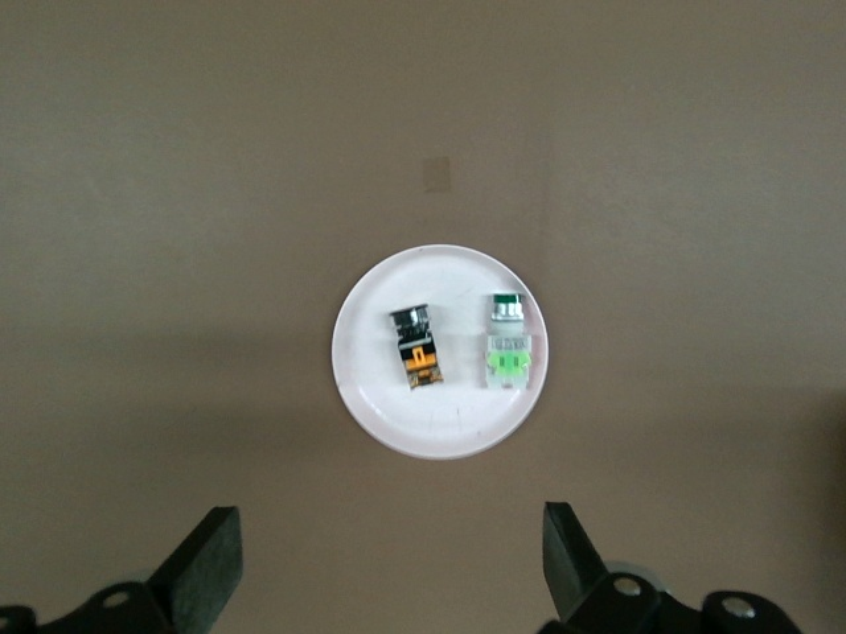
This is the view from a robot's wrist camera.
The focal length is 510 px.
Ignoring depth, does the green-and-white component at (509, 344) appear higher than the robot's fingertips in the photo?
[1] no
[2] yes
2
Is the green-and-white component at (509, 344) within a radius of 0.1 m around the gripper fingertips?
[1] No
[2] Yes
1
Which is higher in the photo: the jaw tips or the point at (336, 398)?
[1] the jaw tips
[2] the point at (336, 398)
2
